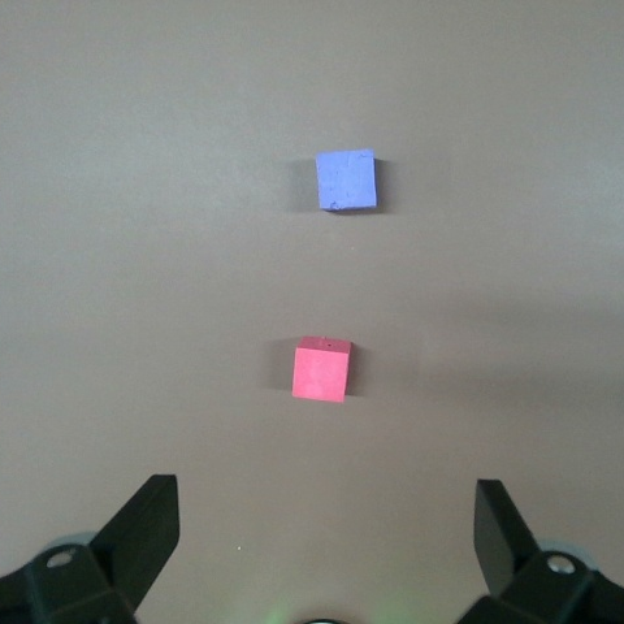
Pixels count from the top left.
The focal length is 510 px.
- the red-pink cube at (324,369) z distance from camera: 57 centimetres.
- straight-line distance the red-pink cube at (324,369) to the purple-blue cube at (346,178): 21 centimetres.
- the red-pink cube at (324,369) - width: 6 centimetres.
- distance from camera to the purple-blue cube at (346,178): 54 centimetres.
